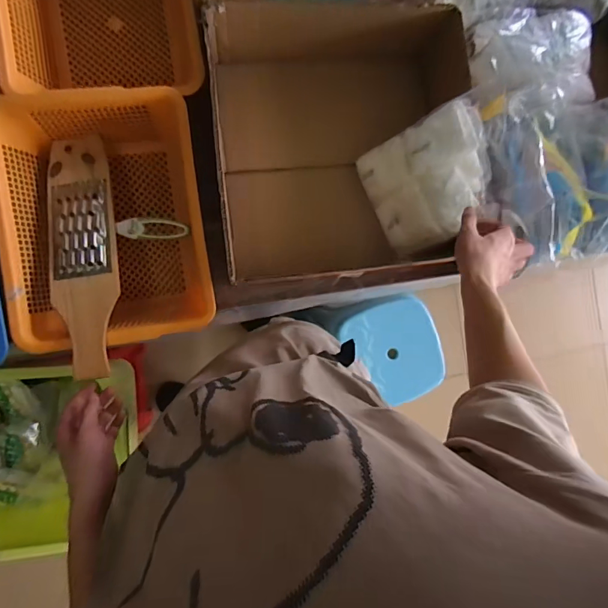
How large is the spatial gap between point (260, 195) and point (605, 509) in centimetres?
67.5

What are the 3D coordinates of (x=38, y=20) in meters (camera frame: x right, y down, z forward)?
(-0.443, -0.474, 0.694)

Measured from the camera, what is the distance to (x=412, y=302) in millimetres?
1132

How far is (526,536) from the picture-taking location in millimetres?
204

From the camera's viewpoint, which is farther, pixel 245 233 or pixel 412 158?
pixel 245 233

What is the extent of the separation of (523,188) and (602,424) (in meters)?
1.69

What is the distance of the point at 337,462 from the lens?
26.9 cm

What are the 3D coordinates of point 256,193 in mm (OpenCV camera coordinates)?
(-87, -204, 765)

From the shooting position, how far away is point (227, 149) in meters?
0.77

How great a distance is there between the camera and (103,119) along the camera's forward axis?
690 mm

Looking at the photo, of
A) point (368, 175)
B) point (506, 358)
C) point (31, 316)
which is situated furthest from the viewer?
point (368, 175)

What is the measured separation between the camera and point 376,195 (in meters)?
0.74

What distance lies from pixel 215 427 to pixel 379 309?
0.81 m

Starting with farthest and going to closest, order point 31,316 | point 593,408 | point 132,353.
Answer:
point 593,408 → point 132,353 → point 31,316

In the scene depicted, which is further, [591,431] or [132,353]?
[591,431]

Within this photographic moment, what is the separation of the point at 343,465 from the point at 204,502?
0.12 m

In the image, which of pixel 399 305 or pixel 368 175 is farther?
pixel 399 305

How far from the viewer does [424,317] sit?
113.4 centimetres

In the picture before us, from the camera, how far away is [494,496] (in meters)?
0.24

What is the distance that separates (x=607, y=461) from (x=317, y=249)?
1.83 m

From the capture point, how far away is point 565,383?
1861 mm

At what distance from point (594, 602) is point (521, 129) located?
0.63 m

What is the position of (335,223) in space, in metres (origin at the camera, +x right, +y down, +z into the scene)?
(0.064, -0.160, 0.823)
